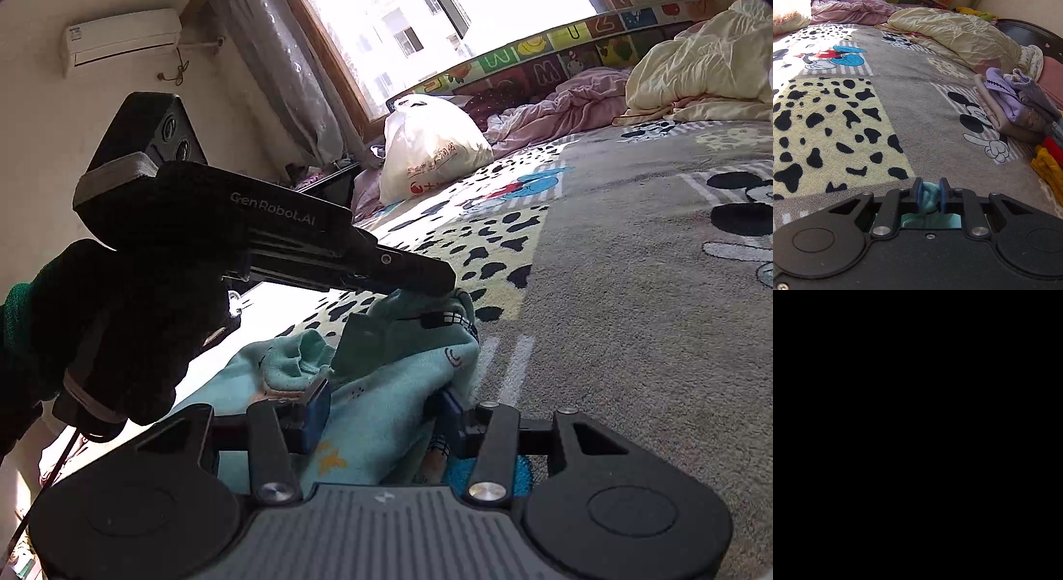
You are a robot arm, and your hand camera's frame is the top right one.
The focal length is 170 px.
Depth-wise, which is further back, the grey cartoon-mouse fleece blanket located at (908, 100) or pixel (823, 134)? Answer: the grey cartoon-mouse fleece blanket located at (908, 100)
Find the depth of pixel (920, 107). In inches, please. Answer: 13.4 inches
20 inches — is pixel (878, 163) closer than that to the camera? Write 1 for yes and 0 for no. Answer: 1
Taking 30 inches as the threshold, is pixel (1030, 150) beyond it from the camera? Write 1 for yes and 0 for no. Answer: 0
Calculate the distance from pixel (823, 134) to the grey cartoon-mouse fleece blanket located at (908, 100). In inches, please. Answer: 7.5 inches
